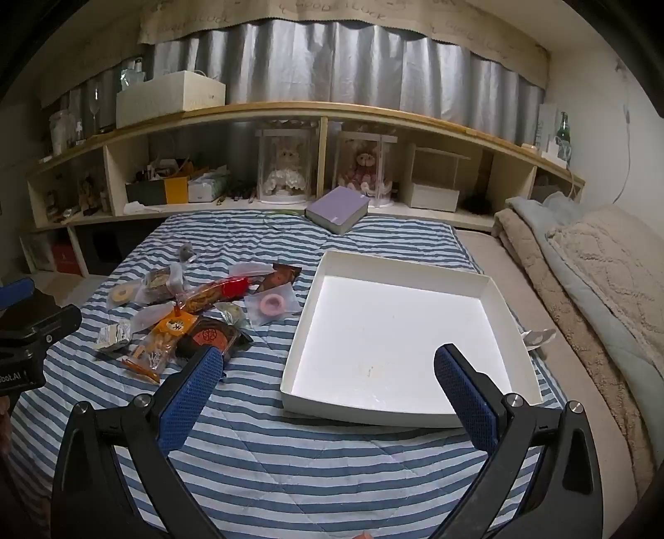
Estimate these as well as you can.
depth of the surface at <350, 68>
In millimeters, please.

Looks like 684 mm.

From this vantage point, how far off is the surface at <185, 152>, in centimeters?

About 79 cm from the camera.

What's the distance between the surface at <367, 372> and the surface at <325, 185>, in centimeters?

That's roughly 58 cm.

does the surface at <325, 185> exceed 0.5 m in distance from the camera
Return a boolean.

true

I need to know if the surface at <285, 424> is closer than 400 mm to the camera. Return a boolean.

true

